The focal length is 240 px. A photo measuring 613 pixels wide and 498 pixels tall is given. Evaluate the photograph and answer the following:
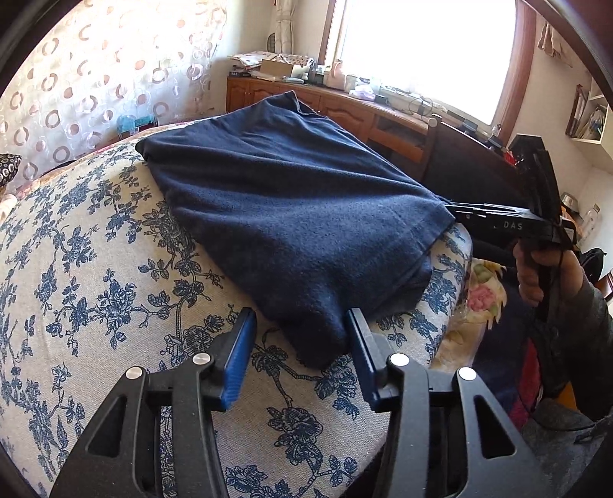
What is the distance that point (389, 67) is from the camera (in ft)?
3.80

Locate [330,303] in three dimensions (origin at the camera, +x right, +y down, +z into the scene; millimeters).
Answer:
(14, 21, 110)

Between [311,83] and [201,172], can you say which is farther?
[311,83]

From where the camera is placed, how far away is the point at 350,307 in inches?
4.69

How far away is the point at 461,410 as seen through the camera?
0.160 feet

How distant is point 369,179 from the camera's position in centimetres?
18.3

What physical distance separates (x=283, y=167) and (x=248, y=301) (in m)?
0.10

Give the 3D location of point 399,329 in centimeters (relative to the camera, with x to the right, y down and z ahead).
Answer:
(6.4, 4.5, 13.9)

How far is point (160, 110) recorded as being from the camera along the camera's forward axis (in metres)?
1.36

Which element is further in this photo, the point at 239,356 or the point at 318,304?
the point at 318,304

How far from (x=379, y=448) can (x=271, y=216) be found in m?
0.15

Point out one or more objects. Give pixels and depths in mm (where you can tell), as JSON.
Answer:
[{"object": "dark chair", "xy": [467, 161], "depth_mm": 536}, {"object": "blue-flowered white cushion", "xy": [95, 291]}, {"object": "dark navy garment", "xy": [291, 207], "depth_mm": 155}]

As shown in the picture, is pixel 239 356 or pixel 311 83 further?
pixel 311 83

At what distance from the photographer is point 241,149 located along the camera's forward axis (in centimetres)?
20.6

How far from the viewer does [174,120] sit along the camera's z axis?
1499mm

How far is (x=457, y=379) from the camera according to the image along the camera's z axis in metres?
0.06

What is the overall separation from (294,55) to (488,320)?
206.3cm

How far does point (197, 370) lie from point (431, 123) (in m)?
0.77
